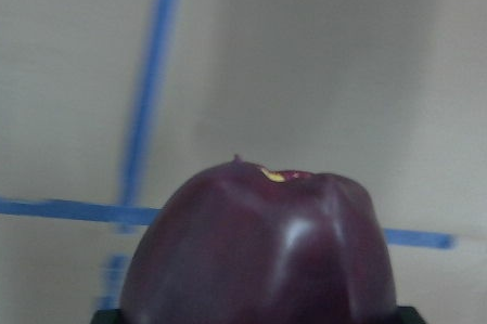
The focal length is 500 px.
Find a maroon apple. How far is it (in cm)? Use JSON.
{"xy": [259, 295], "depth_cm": 12.5}
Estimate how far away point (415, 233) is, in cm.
30.9
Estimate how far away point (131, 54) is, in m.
0.25
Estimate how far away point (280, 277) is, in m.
0.12
